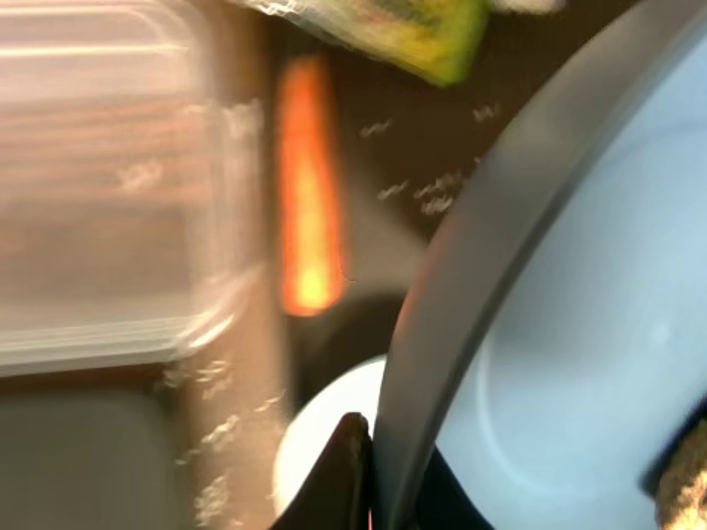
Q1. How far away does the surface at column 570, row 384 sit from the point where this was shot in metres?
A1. 0.125

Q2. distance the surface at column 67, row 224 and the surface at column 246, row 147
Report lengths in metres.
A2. 0.111

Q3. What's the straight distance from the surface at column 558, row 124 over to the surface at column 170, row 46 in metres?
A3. 0.257

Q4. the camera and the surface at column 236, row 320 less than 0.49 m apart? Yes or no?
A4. yes

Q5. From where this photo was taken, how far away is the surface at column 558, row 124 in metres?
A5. 0.071

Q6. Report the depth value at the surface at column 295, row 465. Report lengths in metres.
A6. 0.242

